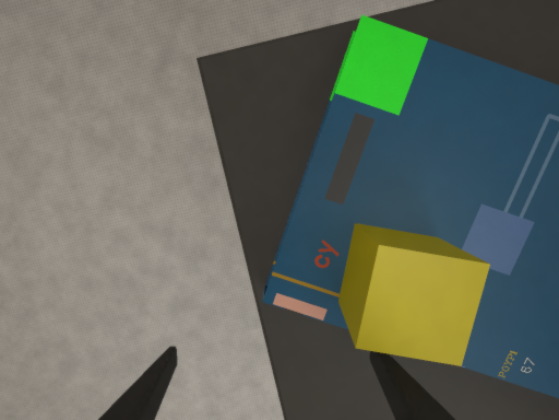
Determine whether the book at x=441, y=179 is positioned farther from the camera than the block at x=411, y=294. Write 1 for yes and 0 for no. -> 1
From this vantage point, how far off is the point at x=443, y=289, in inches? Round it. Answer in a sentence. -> The point at x=443, y=289 has a depth from the camera of 4 in.
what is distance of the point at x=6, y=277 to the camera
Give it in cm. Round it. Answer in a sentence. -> The distance between the lens and the point at x=6, y=277 is 104 cm.
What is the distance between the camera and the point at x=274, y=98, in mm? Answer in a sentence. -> The z-distance from the camera to the point at x=274, y=98 is 150 mm.
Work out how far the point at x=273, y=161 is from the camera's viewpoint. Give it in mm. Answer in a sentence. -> In this image, the depth of the point at x=273, y=161 is roughly 154 mm.
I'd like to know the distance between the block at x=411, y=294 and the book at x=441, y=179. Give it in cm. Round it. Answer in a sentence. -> The vector from the block at x=411, y=294 to the book at x=441, y=179 has a length of 6 cm.
